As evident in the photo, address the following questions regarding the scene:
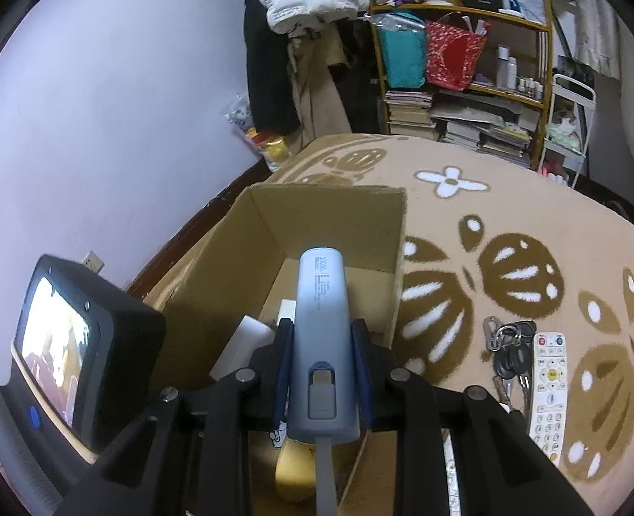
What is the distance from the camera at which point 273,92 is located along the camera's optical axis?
0.85m

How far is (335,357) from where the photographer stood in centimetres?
10.1

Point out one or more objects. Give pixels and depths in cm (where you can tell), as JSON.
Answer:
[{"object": "brown patterned rug", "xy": [510, 234], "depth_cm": 25.0}, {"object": "pale blue power bank", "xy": [321, 317], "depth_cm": 11.5}, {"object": "open cardboard box", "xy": [331, 217], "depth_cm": 22.5}, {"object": "white remote", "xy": [550, 380]}]

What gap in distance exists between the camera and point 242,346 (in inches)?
7.70

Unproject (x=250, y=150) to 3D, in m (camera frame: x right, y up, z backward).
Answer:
(-0.337, 0.543, -1.197)

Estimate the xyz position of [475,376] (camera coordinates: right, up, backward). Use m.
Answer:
(0.140, -0.105, -0.179)

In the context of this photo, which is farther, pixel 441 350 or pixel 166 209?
pixel 166 209

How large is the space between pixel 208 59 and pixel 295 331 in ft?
3.90

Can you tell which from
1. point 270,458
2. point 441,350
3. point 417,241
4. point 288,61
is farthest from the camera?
point 288,61

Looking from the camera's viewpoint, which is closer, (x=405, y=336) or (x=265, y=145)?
(x=405, y=336)

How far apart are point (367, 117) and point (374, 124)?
0.05 meters

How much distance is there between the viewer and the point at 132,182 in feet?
2.61

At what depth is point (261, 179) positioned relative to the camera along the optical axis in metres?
1.31

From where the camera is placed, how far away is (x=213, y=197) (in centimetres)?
114.9

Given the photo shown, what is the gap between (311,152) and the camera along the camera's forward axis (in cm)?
51.3

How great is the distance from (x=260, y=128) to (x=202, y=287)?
97.4cm

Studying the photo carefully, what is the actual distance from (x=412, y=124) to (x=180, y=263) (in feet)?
3.28

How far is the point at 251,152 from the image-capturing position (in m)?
1.21
